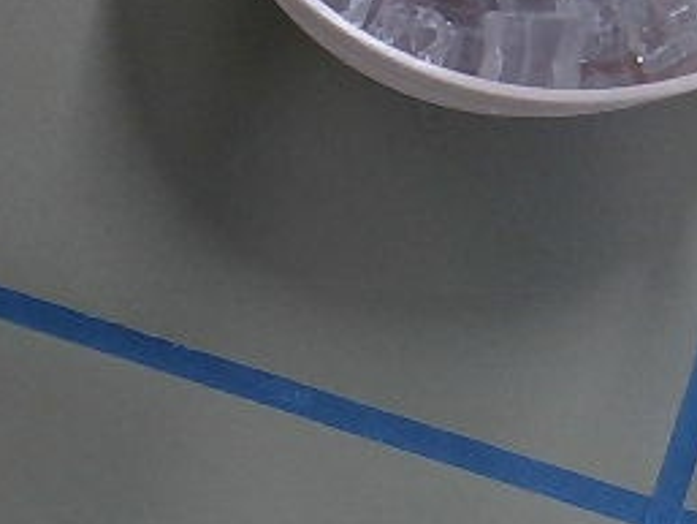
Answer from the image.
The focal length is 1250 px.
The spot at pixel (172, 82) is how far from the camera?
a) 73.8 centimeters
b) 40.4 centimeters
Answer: b
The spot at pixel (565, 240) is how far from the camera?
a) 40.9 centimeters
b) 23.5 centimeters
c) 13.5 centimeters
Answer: a
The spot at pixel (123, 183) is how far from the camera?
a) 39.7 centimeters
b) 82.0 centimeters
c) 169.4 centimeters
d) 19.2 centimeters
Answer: a
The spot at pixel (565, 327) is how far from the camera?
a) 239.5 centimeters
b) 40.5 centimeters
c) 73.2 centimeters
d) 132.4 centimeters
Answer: b
